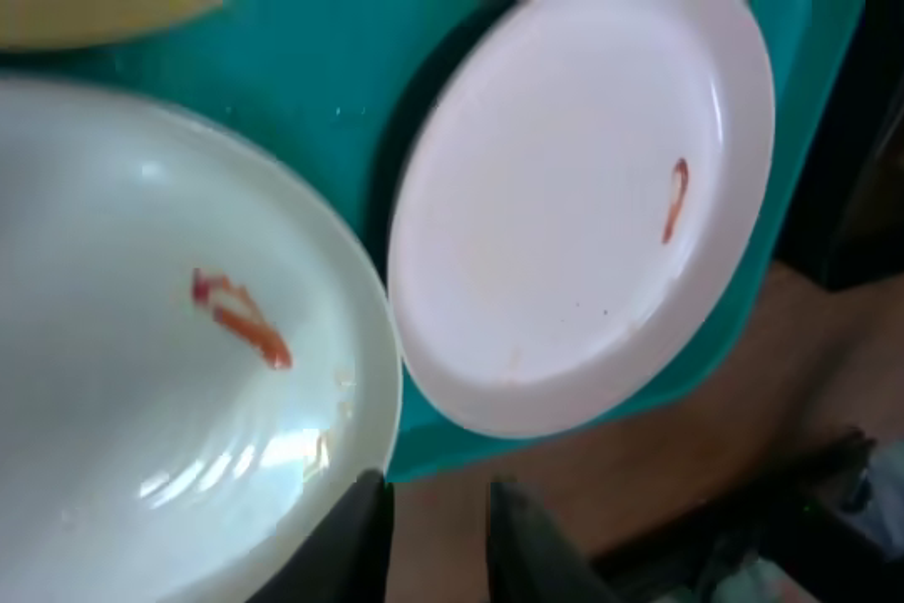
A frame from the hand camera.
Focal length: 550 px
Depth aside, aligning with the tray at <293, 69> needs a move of 40 mm left and 64 mm up.
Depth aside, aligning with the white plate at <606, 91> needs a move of 63 mm right and 54 mm up.
